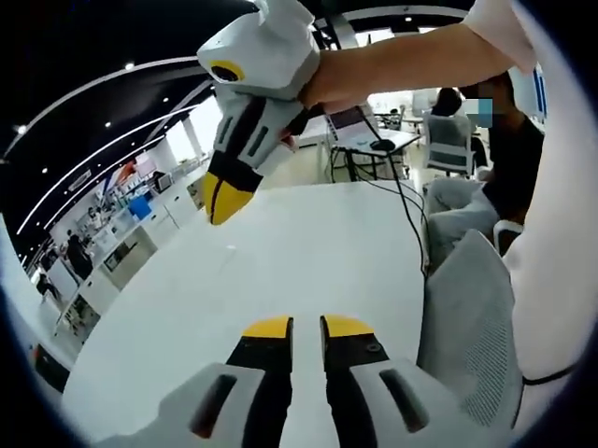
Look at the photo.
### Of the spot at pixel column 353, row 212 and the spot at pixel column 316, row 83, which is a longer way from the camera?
Probably the spot at pixel column 353, row 212.

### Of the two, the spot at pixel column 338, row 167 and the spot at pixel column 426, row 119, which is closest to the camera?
The spot at pixel column 426, row 119 is nearer the lens.

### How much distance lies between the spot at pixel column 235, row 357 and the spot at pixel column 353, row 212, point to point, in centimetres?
My estimate is 61.8 cm.

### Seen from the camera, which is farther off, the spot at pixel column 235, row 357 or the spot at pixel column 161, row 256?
That would be the spot at pixel column 161, row 256.

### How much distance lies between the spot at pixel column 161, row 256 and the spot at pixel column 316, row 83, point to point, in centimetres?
Somewhere around 102.8 cm.

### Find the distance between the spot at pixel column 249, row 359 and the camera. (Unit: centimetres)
Approximately 6.4 cm.

